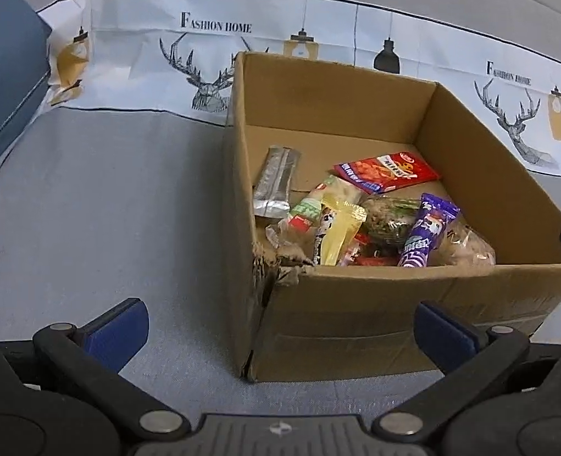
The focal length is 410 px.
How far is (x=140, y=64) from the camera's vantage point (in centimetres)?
62.5

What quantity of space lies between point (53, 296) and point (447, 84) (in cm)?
74.4

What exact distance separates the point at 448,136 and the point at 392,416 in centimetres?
48.9

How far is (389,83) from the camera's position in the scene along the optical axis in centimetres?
49.4

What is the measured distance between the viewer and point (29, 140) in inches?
17.80

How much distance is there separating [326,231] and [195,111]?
0.338 metres

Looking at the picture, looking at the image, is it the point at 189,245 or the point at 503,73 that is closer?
the point at 189,245

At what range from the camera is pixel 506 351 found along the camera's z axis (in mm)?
81

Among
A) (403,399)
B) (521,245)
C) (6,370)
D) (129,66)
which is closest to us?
(6,370)

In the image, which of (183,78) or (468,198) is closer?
(468,198)

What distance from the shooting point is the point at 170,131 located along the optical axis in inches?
20.20

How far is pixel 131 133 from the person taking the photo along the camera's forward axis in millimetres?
496

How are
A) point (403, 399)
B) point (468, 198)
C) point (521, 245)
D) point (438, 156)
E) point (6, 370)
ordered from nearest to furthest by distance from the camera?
point (6, 370) → point (403, 399) → point (521, 245) → point (468, 198) → point (438, 156)

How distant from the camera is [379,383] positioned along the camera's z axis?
0.302 m

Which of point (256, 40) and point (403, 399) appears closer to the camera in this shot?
point (403, 399)

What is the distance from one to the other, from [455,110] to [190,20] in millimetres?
450

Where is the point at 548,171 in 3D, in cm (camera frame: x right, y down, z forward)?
(52.4, -10.4, 67.3)

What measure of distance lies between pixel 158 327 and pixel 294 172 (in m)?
0.222

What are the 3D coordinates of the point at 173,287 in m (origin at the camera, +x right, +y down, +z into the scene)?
(-0.091, 0.051, 0.341)

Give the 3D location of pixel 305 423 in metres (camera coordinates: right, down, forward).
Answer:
(0.004, 0.032, 0.062)

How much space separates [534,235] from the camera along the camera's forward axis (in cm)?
33.9

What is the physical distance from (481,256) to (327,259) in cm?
14.2

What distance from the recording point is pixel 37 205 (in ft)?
1.226
